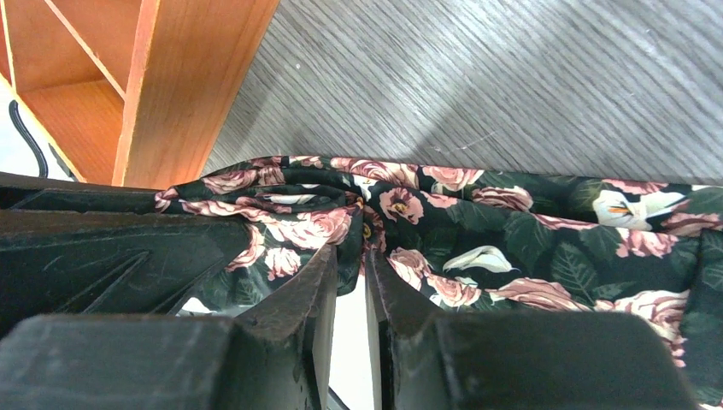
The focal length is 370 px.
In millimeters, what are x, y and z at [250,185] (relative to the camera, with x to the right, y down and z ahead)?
(-44, -8, 147)

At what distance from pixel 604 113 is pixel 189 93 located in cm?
14.1

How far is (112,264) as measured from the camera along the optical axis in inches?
4.30

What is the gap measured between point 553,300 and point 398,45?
9.2 centimetres

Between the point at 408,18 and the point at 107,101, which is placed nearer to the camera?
the point at 408,18

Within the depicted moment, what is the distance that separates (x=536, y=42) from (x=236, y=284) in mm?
132

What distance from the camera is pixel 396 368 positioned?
50mm

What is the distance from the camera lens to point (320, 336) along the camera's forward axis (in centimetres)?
9.0

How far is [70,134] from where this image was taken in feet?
0.638

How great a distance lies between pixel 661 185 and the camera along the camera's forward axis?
0.094 metres

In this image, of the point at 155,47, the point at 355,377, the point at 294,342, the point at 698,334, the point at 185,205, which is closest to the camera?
the point at 294,342

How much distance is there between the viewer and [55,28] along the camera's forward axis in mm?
175

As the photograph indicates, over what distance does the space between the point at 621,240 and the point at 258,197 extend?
117mm

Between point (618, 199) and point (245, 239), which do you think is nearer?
point (618, 199)

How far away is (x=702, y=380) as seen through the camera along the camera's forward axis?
0.092m

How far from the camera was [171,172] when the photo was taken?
187 millimetres

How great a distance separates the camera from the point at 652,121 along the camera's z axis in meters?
0.092

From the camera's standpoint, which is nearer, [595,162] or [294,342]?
[294,342]

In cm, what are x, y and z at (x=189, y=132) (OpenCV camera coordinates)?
(-7.9, -3.3, 16.7)

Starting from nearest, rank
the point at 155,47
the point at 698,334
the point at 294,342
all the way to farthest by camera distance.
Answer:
the point at 294,342 → the point at 698,334 → the point at 155,47

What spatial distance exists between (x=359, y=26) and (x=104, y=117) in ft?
0.563

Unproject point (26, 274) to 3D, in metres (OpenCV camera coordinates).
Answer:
(-0.087, 0.018, 0.093)

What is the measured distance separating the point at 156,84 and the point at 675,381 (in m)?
0.148
